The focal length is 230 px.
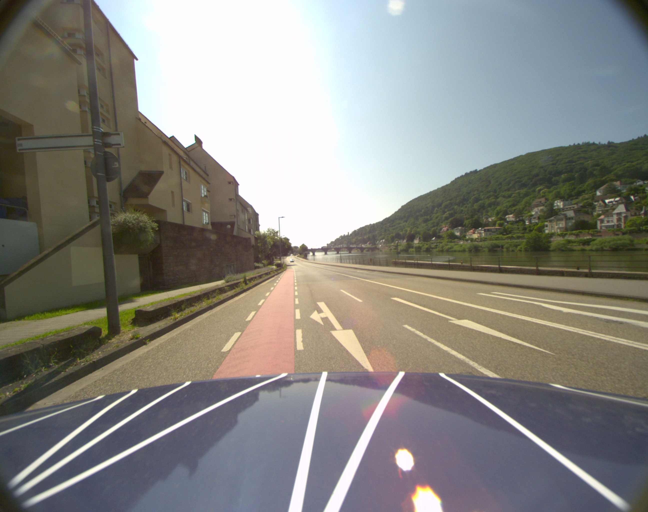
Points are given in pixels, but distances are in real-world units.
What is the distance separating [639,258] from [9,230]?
2180cm

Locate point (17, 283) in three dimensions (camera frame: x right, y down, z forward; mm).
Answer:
(-8010, 660, 5918)

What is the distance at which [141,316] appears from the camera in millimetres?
5276

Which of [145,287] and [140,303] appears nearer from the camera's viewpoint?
[140,303]

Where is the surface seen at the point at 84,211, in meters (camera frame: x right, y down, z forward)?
(-9.58, -1.86, 9.07)

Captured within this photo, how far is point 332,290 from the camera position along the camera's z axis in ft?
39.3

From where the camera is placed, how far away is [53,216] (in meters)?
7.83

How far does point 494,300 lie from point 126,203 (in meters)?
18.9

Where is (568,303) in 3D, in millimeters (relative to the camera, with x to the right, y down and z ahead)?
(8215, 1519, 7672)

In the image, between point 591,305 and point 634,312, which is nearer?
point 634,312

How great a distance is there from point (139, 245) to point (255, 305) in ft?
18.6

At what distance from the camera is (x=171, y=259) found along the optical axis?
12.6m

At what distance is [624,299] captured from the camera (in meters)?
7.32

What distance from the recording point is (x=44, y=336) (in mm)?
4756

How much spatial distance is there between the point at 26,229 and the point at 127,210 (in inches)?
293

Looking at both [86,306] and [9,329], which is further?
[86,306]

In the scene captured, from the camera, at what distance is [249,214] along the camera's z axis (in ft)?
186

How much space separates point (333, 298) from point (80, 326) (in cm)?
746

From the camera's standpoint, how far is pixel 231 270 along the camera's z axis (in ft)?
71.0

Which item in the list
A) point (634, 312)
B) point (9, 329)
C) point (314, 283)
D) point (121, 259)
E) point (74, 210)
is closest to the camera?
point (9, 329)

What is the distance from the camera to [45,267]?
6634mm

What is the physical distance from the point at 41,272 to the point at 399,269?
2309cm

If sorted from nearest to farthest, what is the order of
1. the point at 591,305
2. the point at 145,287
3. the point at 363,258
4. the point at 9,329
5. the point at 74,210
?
the point at 9,329
the point at 591,305
the point at 74,210
the point at 145,287
the point at 363,258
